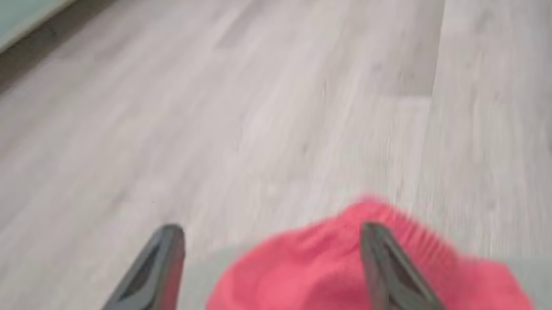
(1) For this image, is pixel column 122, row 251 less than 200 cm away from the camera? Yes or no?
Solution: Yes.
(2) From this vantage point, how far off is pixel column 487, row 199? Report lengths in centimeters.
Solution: 80.8 cm.
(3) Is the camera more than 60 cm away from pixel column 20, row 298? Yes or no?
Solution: Yes.
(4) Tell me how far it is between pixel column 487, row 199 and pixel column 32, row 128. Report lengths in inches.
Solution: 50.7 in.
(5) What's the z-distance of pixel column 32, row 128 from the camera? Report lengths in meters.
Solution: 1.391 m.
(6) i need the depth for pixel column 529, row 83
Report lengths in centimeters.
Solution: 102.9 cm.
